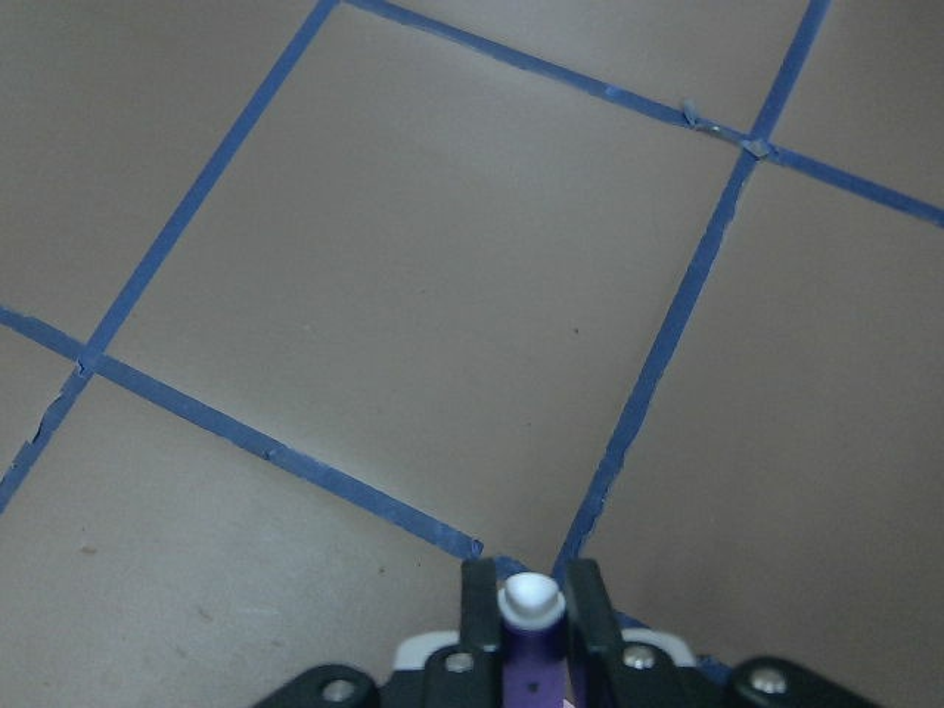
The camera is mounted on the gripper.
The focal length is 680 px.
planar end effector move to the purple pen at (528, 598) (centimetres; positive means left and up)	[0.2, 1.2]
